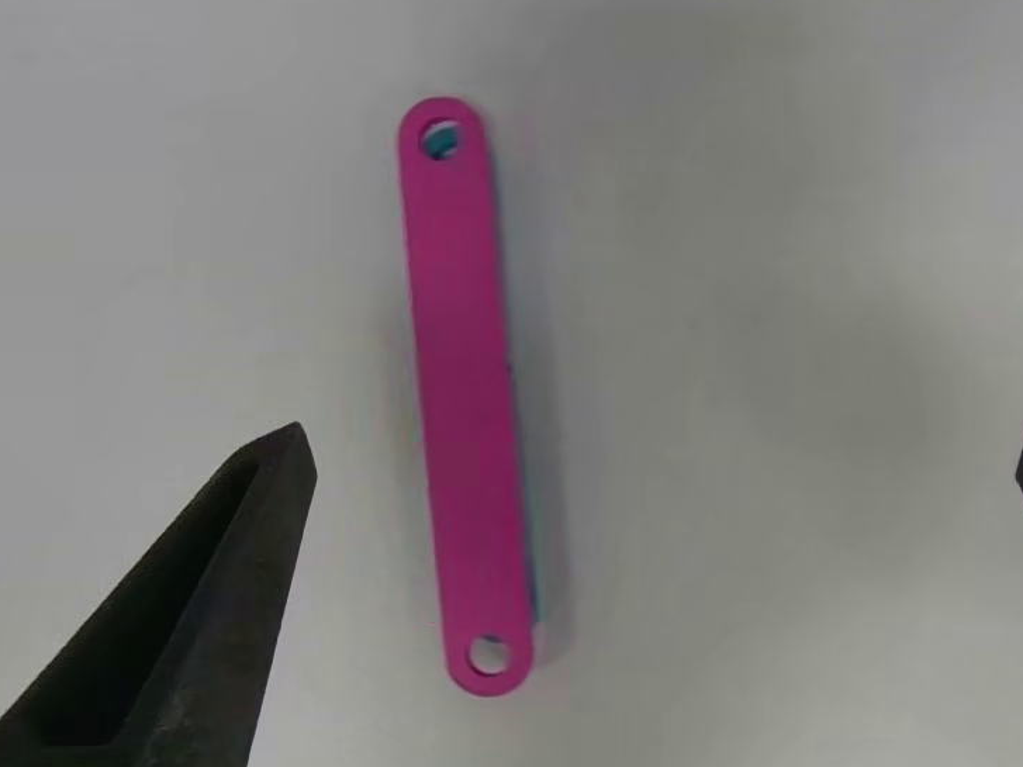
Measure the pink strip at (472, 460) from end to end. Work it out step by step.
Real size ≈ 13.1 cm
Edges: (438, 99), (495, 693)
Size in pixels = √((495 - 438)² + (693 - 99)²) = 597 px
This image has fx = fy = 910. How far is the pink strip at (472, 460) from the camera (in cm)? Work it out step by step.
Depth = focal length · real size / size in pixels = 910 · 13.1 / 597 = 20.0 cm
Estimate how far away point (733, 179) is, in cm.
20.9
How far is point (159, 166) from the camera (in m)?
0.220
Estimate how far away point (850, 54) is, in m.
0.206
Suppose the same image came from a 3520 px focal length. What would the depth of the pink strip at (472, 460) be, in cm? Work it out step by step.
Depth = focal length · real size / size in pixels = 3520 · 13.1 / 597 = 77.2 cm
